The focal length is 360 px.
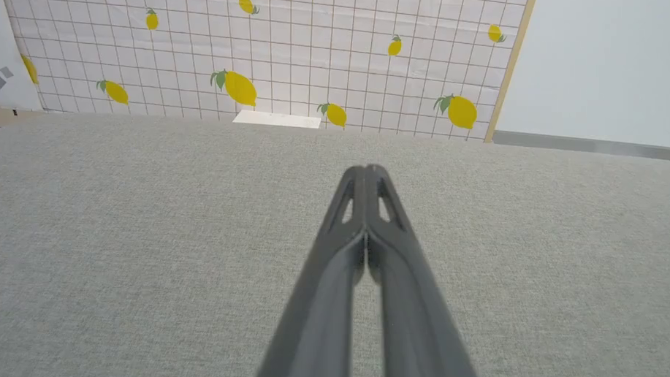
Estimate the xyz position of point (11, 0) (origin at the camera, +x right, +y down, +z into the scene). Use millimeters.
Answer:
(-813, -468, 848)

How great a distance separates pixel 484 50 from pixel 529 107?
0.36 meters

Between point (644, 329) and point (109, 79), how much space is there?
1.17m

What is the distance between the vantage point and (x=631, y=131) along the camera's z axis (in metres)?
1.11

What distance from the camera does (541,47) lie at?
38.12 inches

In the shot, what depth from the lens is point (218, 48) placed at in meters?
0.89

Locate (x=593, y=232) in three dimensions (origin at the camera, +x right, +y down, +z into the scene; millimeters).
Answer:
(234, 40, 316)

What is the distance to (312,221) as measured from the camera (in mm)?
306

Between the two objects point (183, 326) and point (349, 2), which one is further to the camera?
point (349, 2)

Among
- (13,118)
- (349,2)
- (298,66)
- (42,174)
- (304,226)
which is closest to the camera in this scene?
(304,226)

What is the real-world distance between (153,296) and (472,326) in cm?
20.7

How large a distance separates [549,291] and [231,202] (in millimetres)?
262

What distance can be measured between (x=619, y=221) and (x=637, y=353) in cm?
15.2

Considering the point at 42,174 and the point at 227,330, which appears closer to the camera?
the point at 227,330

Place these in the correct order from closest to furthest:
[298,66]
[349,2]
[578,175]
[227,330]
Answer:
[227,330] → [578,175] → [349,2] → [298,66]

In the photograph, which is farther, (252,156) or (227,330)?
(252,156)

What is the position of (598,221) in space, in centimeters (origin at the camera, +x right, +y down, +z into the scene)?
(25.0, 3.1, 33.1)

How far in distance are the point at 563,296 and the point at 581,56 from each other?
3.349 ft

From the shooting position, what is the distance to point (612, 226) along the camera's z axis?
0.33m

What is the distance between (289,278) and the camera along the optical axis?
259mm

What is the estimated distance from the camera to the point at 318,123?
94.3 centimetres

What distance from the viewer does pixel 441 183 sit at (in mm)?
364

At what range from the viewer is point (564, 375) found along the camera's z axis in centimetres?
21.4
